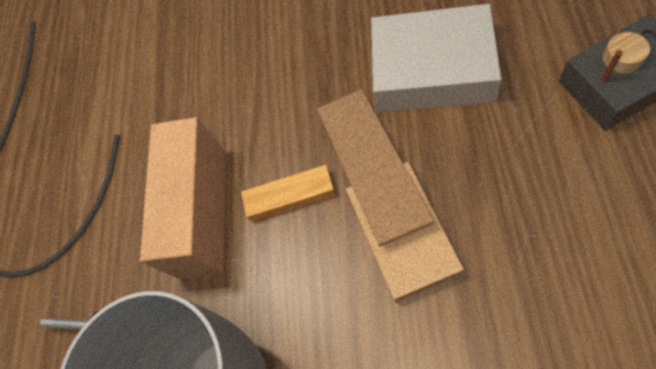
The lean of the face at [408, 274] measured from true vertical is 90°.
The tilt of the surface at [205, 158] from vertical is 0°.
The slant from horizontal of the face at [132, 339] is 87°.
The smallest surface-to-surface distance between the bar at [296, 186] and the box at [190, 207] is 0.7 in.
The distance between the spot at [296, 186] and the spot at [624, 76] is 9.8 in.
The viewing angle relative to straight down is 25°.
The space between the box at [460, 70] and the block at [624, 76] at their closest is 1.9 in.
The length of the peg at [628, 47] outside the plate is 0.4 in.
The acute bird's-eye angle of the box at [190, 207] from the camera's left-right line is 86°.
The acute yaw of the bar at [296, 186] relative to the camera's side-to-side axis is 15°.
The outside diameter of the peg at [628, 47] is 1.0 in.
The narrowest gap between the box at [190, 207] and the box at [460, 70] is 5.2 in.
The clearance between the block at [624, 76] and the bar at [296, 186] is 7.7 in.
